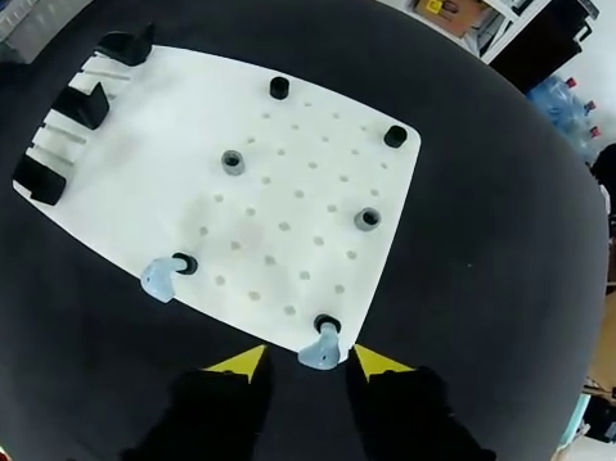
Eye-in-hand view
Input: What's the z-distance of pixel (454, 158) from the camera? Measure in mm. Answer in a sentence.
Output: In camera coordinates, pixel (454, 158) has a depth of 179 mm.
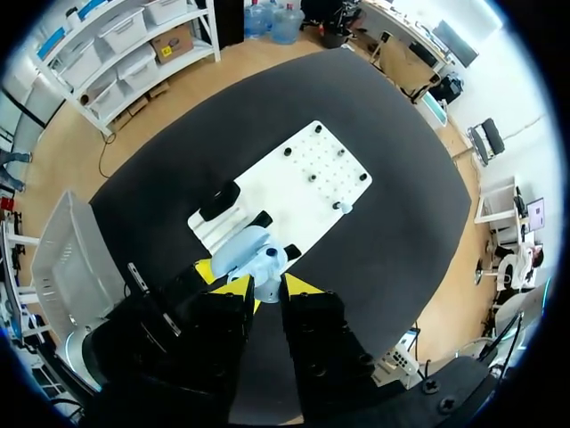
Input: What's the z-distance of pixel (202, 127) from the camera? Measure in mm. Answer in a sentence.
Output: In camera coordinates, pixel (202, 127) has a depth of 313 mm.
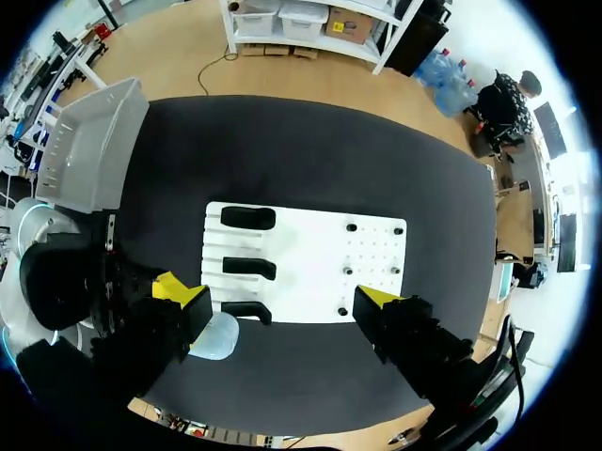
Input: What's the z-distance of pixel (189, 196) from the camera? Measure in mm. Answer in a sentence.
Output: In camera coordinates, pixel (189, 196) has a depth of 263 mm.
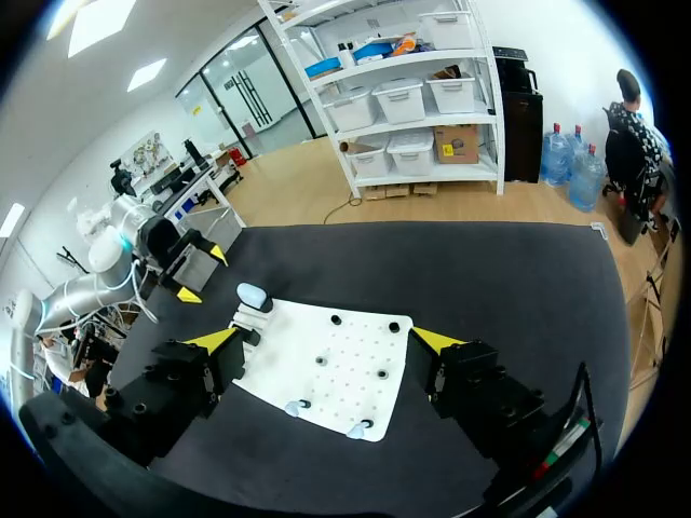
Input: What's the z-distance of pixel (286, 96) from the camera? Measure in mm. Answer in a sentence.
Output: In camera coordinates, pixel (286, 96) has a depth of 3034 mm.
